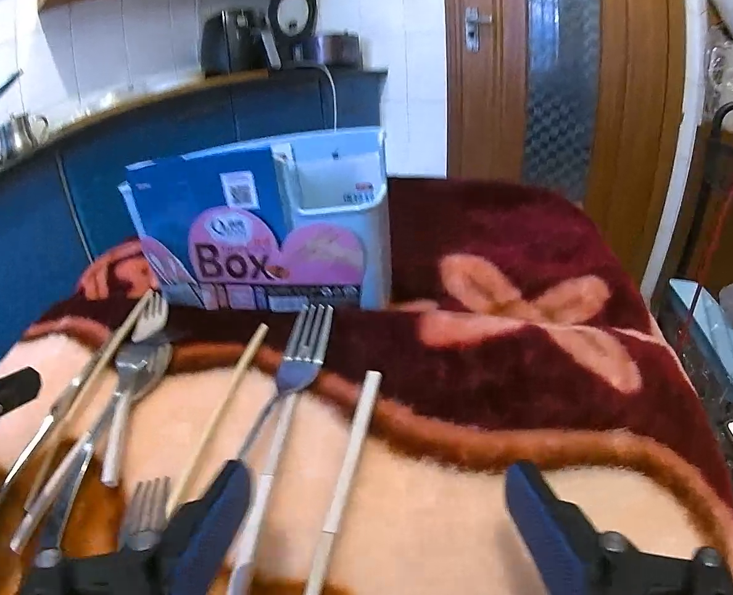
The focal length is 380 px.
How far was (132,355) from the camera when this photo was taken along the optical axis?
0.198 m

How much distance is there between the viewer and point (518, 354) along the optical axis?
0.201 m

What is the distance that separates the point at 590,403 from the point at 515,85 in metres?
1.361

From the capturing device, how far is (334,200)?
0.271 metres

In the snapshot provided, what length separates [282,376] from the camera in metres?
0.195

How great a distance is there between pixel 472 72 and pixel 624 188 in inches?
27.28

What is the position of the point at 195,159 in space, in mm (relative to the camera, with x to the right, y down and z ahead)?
(-100, -86, 199)

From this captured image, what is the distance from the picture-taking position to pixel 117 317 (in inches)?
10.64

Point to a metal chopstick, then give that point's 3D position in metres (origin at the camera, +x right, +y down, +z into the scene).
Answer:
(339, 509), at (-0.011, 0.083, 0.132)

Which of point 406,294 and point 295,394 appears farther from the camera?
point 406,294

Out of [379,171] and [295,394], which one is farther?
[379,171]

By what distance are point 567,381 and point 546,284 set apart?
115 millimetres

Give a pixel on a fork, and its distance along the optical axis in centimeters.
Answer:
(298, 375), 19.4 centimeters

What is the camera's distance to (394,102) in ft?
4.739

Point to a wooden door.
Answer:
[561,59]

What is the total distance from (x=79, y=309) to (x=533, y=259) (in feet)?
1.388

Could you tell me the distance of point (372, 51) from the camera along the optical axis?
4.452ft

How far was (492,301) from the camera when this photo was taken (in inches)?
10.91

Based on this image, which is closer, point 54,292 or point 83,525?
point 83,525

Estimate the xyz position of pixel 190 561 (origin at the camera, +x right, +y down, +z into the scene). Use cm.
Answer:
(-3.7, 5.2, 5.7)
